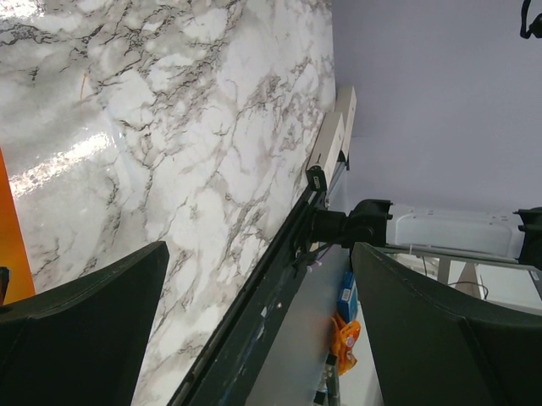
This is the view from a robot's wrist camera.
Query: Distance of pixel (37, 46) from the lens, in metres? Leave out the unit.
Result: 0.176
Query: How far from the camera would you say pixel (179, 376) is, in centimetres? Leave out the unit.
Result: 32.0
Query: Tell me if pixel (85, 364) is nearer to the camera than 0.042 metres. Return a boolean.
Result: False
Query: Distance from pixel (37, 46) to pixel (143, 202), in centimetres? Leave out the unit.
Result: 11.8
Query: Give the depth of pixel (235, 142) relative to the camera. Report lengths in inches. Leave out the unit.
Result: 14.6
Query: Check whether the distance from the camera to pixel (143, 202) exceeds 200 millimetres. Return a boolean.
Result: True
